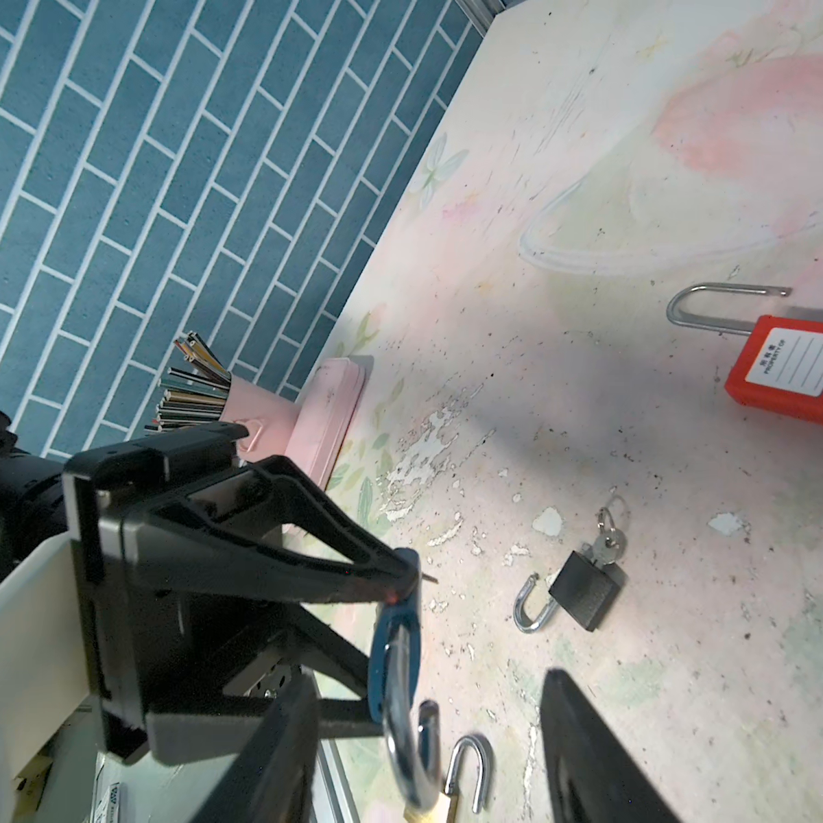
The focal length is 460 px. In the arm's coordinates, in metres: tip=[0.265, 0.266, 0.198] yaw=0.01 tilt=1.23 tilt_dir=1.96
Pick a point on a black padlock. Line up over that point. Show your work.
Black padlock: at (586, 590)
Going straight down, the gripper lands at: (726, 732)
Error right in the image ≈ -0.045 m
Error up in the image ≈ 0.065 m
Image right, in the arm's axes = (cos(yaw), sin(yaw)) = (cos(0.01), sin(0.01)) = (1.000, 0.010)
Image up, in the arm's axes = (-sin(yaw), cos(yaw)) = (-0.010, 1.000)
Move = error right × image right + error up × image up = -0.045 × (1.000, 0.010) + 0.065 × (-0.010, 1.000) = (-0.046, 0.065) m
Goal = tip + move = (0.265, 0.266) + (-0.046, 0.065) = (0.219, 0.331) m
Length of the move = √((-0.046)² + 0.065²) = 0.080 m
Lined up before moving (within 0.02 m)? 0.080 ≥ 0.02, so no
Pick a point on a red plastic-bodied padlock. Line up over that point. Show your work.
Red plastic-bodied padlock: at (805, 364)
Going straight down, the gripper lands at: (726, 732)
Error right in the image ≈ 0.085 m
Error up in the image ≈ 0.127 m
Image right, in the arm's axes = (cos(yaw), sin(yaw)) = (cos(0.01), sin(0.01)) = (1.000, 0.010)
Image up, in the arm's axes = (-sin(yaw), cos(yaw)) = (-0.010, 1.000)
Move = error right × image right + error up × image up = 0.085 × (1.000, 0.010) + 0.127 × (-0.010, 1.000) = (0.084, 0.128) m
Goal = tip + move = (0.265, 0.266) + (0.084, 0.128) = (0.349, 0.394) m
Length of the move = √(0.084² + 0.128²) = 0.153 m
Lined up before moving (within 0.02 m)? 0.153 ≥ 0.02, so no
